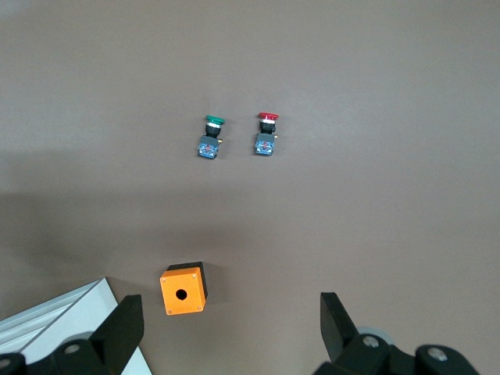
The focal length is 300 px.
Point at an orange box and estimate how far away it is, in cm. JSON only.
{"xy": [183, 283], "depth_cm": 57.6}
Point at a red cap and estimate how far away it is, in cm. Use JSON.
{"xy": [268, 116], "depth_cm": 56.7}
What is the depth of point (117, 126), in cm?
60.0
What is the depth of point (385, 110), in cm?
58.5
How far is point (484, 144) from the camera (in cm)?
58.9
